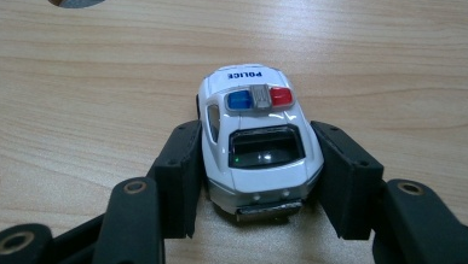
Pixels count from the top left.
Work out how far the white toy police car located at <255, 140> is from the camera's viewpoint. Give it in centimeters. Approx. 7 cm
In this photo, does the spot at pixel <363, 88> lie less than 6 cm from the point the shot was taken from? Nope
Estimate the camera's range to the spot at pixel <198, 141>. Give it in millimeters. Approx. 85 mm
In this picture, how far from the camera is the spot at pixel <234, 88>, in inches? Approx. 3 in
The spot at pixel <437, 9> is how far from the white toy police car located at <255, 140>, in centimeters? Approx. 17 cm
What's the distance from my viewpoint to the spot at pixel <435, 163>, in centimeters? Approx. 11 cm
